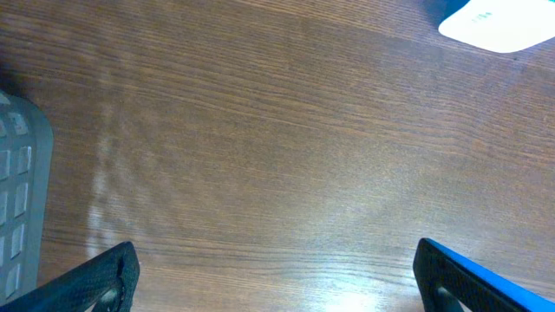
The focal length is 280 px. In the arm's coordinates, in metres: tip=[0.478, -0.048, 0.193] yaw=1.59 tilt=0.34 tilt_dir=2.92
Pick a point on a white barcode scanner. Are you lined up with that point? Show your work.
White barcode scanner: pixel (504, 26)
Where the gripper would land: (261, 164)
Gap right in the picture ≈ 0.215 m
Gap up in the picture ≈ 0.132 m
Picture right, in the arm's axes = (cos(yaw), sin(yaw)) = (cos(1.59), sin(1.59)) = (-0.019, 1.000)
Picture up, in the arm's axes = (-sin(yaw), cos(yaw)) = (-1.000, -0.019)
Move = gap right · picture right + gap up · picture up = 0.215 · (-0.019, 1.000) + 0.132 · (-1.000, -0.019) = (-0.136, 0.212) m
New position = tip + move = (0.478, -0.048) + (-0.136, 0.212) = (0.342, 0.164) m
Length of the move = √((-0.136)² + 0.212²) = 0.252 m
Lined up (within 0.02 m)? 0.252 ≥ 0.02, so no
